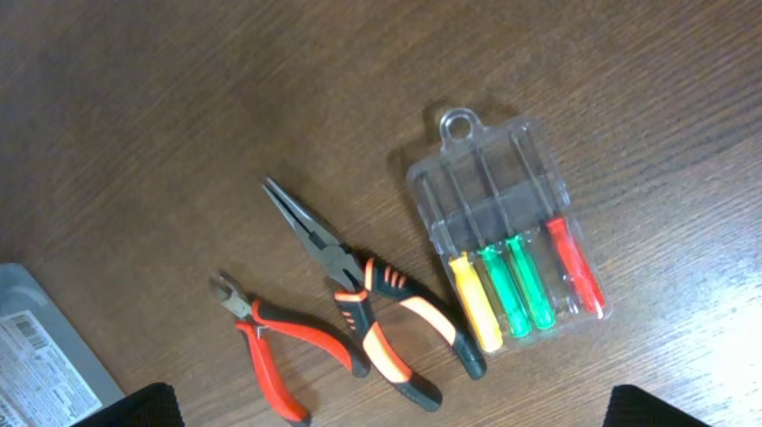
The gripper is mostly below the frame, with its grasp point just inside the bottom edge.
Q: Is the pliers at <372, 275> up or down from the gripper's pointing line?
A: down
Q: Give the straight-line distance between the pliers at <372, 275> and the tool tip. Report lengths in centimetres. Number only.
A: 15.7
